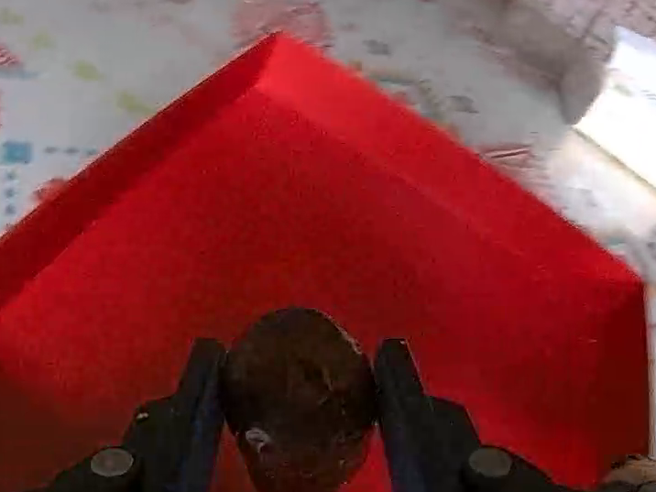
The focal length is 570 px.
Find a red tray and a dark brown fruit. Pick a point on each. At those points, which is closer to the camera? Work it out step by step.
Red tray: at (285, 182), depth ≈ 24.5 cm
Dark brown fruit: at (295, 377), depth ≈ 11.0 cm
Compare the depths: 11.0 < 24.5
Closer: dark brown fruit
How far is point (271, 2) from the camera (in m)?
0.369
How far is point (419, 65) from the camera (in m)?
0.389
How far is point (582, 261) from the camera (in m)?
0.267
